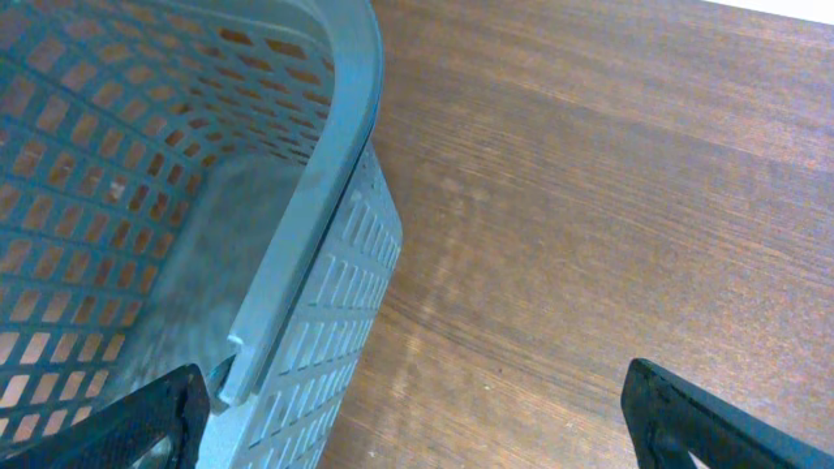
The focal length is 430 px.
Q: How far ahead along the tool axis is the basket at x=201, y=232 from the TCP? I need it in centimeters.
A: 32.5cm
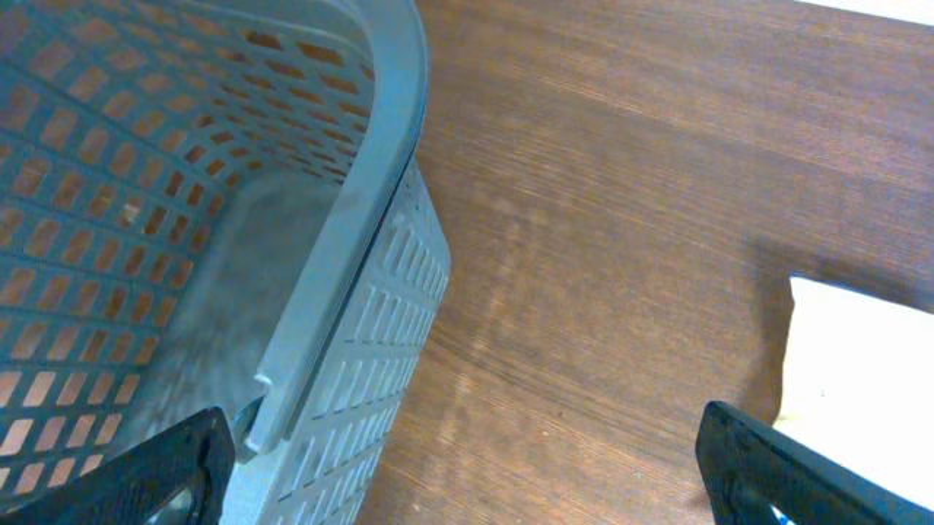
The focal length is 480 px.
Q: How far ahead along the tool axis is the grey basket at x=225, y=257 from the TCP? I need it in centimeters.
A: 32.6cm
